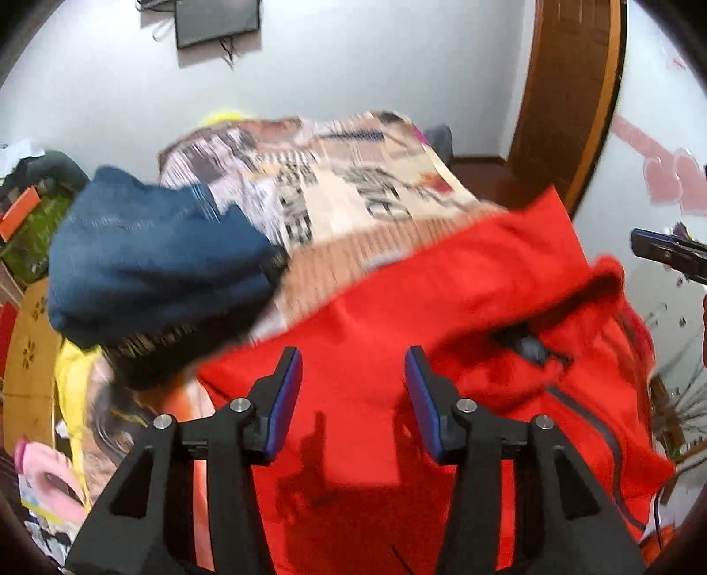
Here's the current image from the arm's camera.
What is the Euclidean distance between the patterned bed cover near x=354, y=177 and the spot at x=138, y=189 (centimetres)?
34.3
Now determine: the spot at x=480, y=105 or the red garment near x=376, y=319, which is farther from the camera?
spot at x=480, y=105
How far does the patterned bed cover near x=354, y=177 lie from the point of view of this shot (centimetres)?
43.4
With the spot at x=540, y=350 as zero, what's the depth of the spot at x=131, y=206 (centimetres)?
4.3
Need the farther of the spot at x=555, y=151 and the spot at x=195, y=382 from the camera.
spot at x=555, y=151
What's the z-distance of the spot at x=555, y=346 from the camera (centimetres)?
19.8
what is distance of the spot at x=138, y=189 to the camera
Measure in centimetres.
26.9
